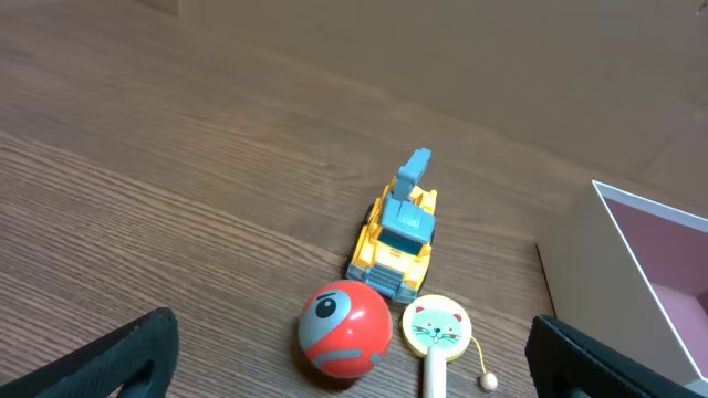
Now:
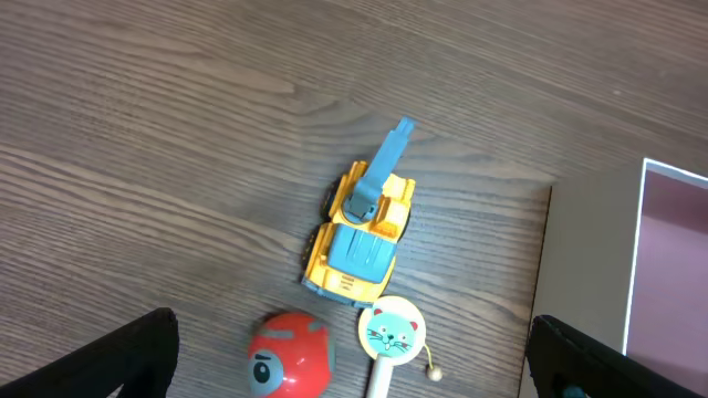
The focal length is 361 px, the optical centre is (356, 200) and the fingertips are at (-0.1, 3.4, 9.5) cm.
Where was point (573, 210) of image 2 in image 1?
[560, 244]
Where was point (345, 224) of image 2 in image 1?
[391, 201]
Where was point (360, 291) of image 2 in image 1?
[406, 264]
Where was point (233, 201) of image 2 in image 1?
[279, 222]
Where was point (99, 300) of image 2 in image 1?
[137, 281]
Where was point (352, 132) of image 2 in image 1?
[373, 193]
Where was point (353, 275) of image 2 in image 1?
[402, 241]
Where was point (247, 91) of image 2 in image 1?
[292, 161]
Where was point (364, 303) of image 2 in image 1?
[409, 289]
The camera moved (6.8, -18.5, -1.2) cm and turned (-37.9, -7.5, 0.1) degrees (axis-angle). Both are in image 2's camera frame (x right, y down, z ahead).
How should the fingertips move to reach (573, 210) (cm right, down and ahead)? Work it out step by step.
Same point in image 1: (560, 244)
Lens distortion: small
Corrected for the turn = (560, 244) rotated by (37.9, 7.5, -0.1) degrees = (671, -26)
Parallax in y = -26 - 210 = -236 px
Pixels from centre = -26 - 200 = -226 px
Depth = (focal length · move down - pixels from centre · move ahead) / parallax = (361 · (-18.5) - (-226) · (-1.2)) / (-236) = (-6678.5 - 271.2) / (-236) = -6949.7 / (-236) = 29.4 cm
Right of the camera ≈ 17.9 cm
Down from the camera ≈ 0.9 cm
Offset = (right, down, depth) - fingertips = (17.9, 0.9, 29.4) - (-0.1, 3.4, 9.5) = (18.0, -2.5, 19.9) cm
Between the fingers? no
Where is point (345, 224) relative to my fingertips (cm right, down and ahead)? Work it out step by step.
Same point in image 1: (391, 201)
Lens distortion: small
Corrected for the turn = (391, 201) rotated by (37.9, 7.5, -0.1) degrees = (458, -84)
Parallax in y = -84 - 224 = -308 px
Pixels from centre = -84 - 200 = -284 px
Depth = (focal length · move down - pixels from centre · move ahead) / parallax = (361 · (-18.5) - (-284) · (-1.2)) / (-308) = (-6678.5 - 340.8) / (-308) = -7019.3 / (-308) = 22.8 cm
Right of the camera = (x - centre x) · depth / focal length = (345 - 356) · 22.8 / 361 = -0.7 cm
Down from the camera = (y - centre y) · depth / focal length = (224 - 200) · 22.8 / 361 = 1.5 cm
Offset = (right, down, depth) - fingertips = (-0.7, 1.5, 22.8) - (-0.1, 3.4, 9.5) = (-0.6, -1.9, 13.3) cm
Between the fingers? no
